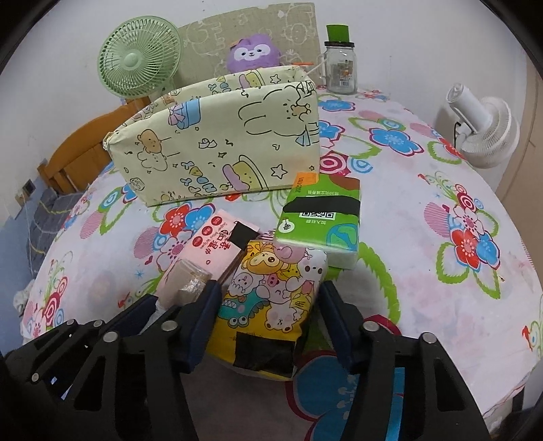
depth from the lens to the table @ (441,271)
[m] It's 0.112 m away.
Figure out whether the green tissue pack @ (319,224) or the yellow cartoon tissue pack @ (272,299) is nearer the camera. The yellow cartoon tissue pack, I think.
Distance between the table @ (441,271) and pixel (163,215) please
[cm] Somewhere around 25.6 cm.
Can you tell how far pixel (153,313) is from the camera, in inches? Its depth is about 4.7 in.
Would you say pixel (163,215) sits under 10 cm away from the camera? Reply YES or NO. NO
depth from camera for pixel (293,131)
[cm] It's 14.2 cm away.
